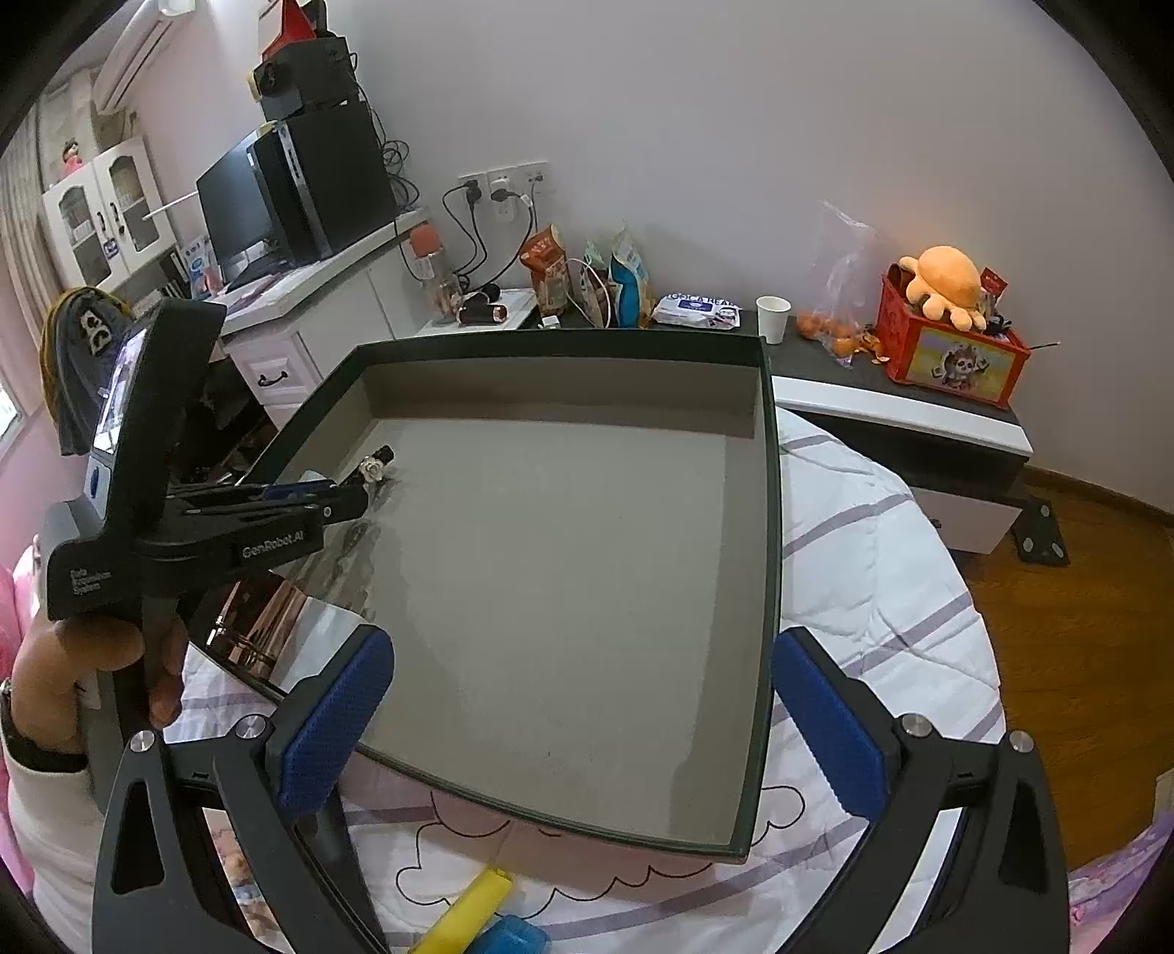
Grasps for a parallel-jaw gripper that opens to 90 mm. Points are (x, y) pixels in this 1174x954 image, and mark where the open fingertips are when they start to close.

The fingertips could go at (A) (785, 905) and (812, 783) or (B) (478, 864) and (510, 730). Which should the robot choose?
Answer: B

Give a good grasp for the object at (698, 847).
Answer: [[551, 856], [569, 779]]

